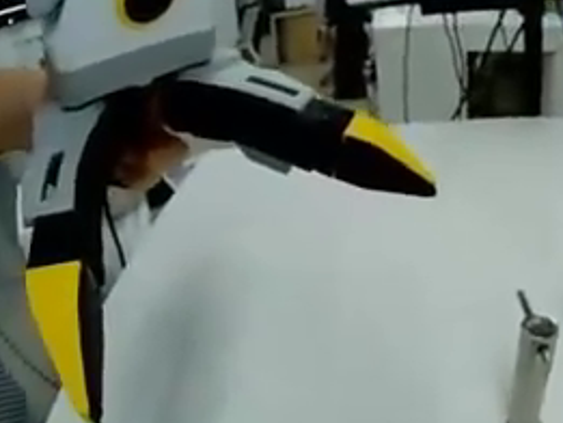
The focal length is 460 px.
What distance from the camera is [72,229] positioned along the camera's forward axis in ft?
0.486

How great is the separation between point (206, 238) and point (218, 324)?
117 millimetres

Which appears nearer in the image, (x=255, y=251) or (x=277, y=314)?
(x=277, y=314)

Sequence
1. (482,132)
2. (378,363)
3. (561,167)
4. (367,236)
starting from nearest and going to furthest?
1. (378,363)
2. (367,236)
3. (561,167)
4. (482,132)

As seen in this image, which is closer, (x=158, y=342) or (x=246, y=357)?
(x=246, y=357)

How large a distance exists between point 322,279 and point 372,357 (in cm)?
7.8

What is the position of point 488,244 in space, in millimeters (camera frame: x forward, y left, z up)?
(284, -139, -21)

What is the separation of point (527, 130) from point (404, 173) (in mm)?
368

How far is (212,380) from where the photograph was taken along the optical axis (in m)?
0.233

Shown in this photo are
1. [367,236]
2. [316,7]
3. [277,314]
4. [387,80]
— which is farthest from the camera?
[316,7]

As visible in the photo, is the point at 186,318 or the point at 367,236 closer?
the point at 186,318

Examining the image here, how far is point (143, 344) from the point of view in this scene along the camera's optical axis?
0.903ft

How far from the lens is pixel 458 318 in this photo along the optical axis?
23.0 centimetres

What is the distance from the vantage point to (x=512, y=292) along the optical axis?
0.238 meters

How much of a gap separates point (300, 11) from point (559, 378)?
4887 mm

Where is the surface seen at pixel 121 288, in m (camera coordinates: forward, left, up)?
(0.341, 0.129, -0.054)

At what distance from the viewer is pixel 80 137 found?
16.7 cm

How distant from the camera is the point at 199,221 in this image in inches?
16.20

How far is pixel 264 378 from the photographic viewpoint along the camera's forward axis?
0.227 metres

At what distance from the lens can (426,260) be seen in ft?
0.933

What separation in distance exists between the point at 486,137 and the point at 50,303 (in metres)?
0.462

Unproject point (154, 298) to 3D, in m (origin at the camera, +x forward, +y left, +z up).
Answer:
(0.318, 0.095, -0.058)

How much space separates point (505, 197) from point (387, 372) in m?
0.204
